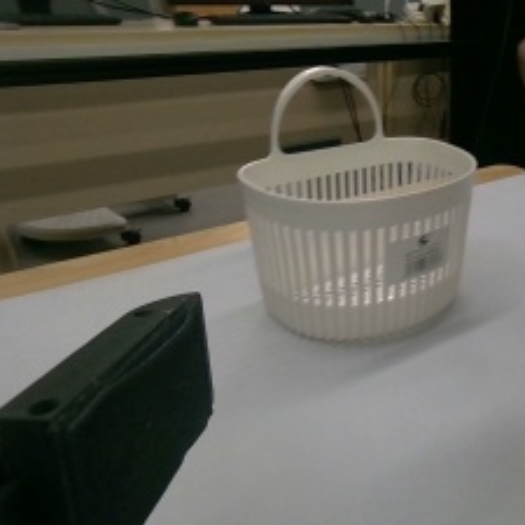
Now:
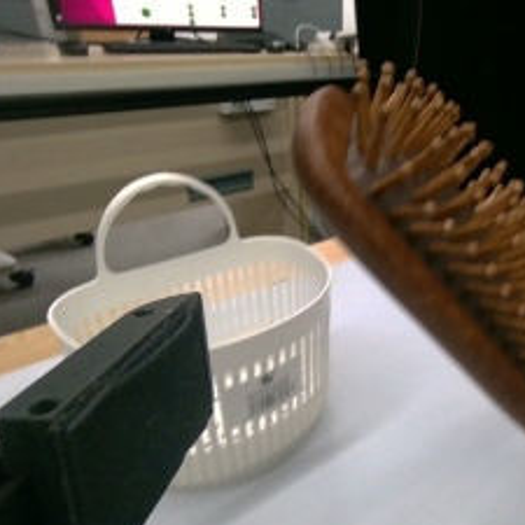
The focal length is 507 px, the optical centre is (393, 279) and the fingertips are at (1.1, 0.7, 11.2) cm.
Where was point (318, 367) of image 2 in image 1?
[458, 249]
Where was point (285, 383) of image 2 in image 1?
[436, 250]
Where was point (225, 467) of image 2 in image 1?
[378, 324]
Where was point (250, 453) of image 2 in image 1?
[401, 315]
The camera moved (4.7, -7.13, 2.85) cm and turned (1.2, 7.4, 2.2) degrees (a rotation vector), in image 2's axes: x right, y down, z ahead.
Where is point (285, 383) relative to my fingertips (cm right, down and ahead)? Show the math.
In image 1: (436, 250)
Lens distortion: small
With the camera's turn undone = (436, 250) rotated by (-1.2, -7.4, -2.2) degrees = (369, 260)
Shift in y = 260 - 383 = -123 px
Pixels from centre = 260 - 279 = -19 px
Depth = (focal length * move down - pixels from centre * move ahead) / shift = (507 * (-7.13) - (-19) * 2.85) / (-123) = (-3614.91 - (-54.15)) / (-123) = -3560.76 / (-123) = 28.9 cm
Right of the camera = (x - centre x) * depth / focal length = (285 - 393) * 28.9 / 507 = -6.2 cm
Down from the camera = (y - centre y) * depth / focal length = (383 - 279) * 28.9 / 507 = 5.9 cm
From the fingertips = (right, down, depth) - fingertips = (-6.2, 5.9, 28.9) - (1.1, 0.7, 11.2) = (-7.3, 5.2, 17.7) cm
Between the fingers? no
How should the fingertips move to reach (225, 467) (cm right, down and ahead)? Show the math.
In image 1: (378, 324)
Lens distortion: small
With the camera's turn undone = (378, 324) rotated by (-1.2, -7.4, -2.2) degrees = (314, 337)
Shift in y = 337 - 467 = -130 px
Pixels from centre = 337 - 279 = 58 px
Depth = (focal length * move down - pixels from centre * move ahead) / shift = (507 * (-7.13) - 58 * 2.85) / (-130) = (-3614.91 - 165.3) / (-130) = -3780.21 / (-130) = 29.1 cm
Right of the camera = (x - centre x) * depth / focal length = (225 - 393) * 29.1 / 507 = -9.6 cm
Down from the camera = (y - centre y) * depth / focal length = (467 - 279) * 29.1 / 507 = 10.8 cm
From the fingertips = (right, down, depth) - fingertips = (-9.6, 10.8, 29.1) - (1.1, 0.7, 11.2) = (-10.7, 10.1, 17.9) cm
Between the fingers? no
